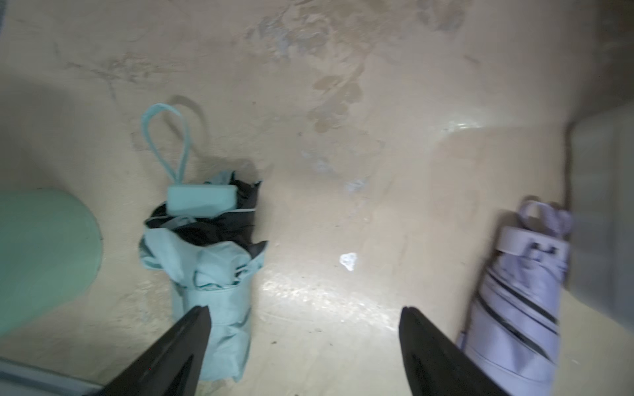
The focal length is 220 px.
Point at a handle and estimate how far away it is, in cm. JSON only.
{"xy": [157, 108], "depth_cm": 20.4}
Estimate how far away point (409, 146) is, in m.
0.22
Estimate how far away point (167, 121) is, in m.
0.21
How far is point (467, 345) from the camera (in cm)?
20.8
